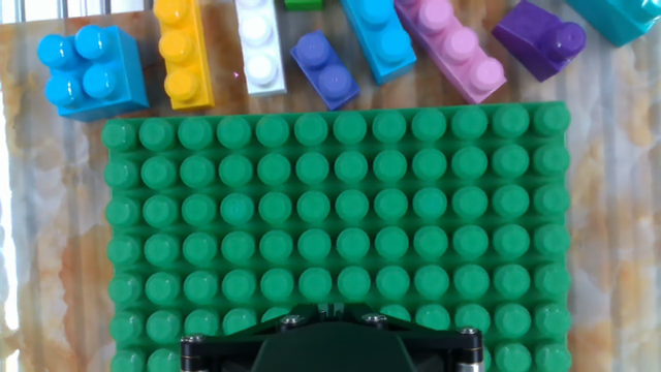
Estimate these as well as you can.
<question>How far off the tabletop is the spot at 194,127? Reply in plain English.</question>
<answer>Its height is 4.2 cm.</answer>
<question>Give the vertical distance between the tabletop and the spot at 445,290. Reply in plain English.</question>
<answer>Its height is 3.8 cm.</answer>
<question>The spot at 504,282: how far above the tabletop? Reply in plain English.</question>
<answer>It's 4.2 cm up.</answer>
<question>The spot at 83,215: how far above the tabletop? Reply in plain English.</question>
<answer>Its height is 0.0 cm.</answer>
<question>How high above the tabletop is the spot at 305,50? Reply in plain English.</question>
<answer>It's 3.8 cm up.</answer>
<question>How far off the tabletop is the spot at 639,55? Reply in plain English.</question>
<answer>Its height is 0.0 cm.</answer>
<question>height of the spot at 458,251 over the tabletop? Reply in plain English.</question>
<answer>It's 3.6 cm up.</answer>
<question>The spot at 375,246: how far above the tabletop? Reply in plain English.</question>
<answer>Its height is 3.5 cm.</answer>
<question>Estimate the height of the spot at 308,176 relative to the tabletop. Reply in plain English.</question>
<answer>Its height is 4.0 cm.</answer>
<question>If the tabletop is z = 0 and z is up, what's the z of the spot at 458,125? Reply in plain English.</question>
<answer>Its height is 4.4 cm.</answer>
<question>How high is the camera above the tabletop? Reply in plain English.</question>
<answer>The camera is at 41.9 cm.</answer>
